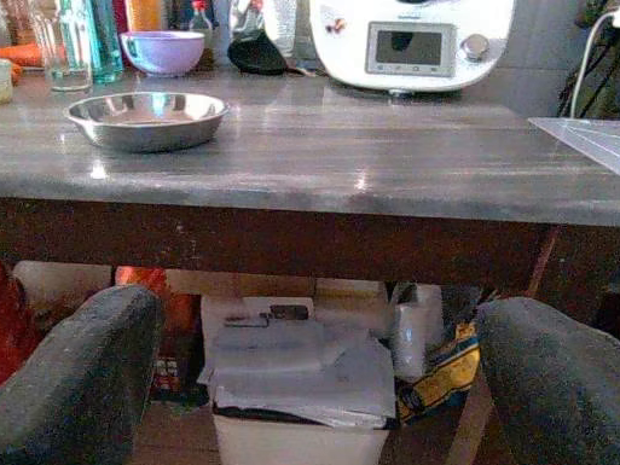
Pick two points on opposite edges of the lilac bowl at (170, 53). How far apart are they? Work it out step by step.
Real size ~ 12.1 cm
Edge pixels: (126, 53), (201, 53)
Size in the image = 201 - 126 = 75 px
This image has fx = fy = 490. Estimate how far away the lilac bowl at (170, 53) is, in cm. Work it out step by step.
Distance = focal length * real size / size in the image = 490 * 12.1 / 75 = 79.1 cm
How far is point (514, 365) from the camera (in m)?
0.085
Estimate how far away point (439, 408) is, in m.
0.997
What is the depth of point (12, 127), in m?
0.517
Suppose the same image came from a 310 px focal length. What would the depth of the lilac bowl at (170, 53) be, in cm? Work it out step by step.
Distance = focal length * real size / size in the image = 310 * 12.1 / 75 = 50.0 cm
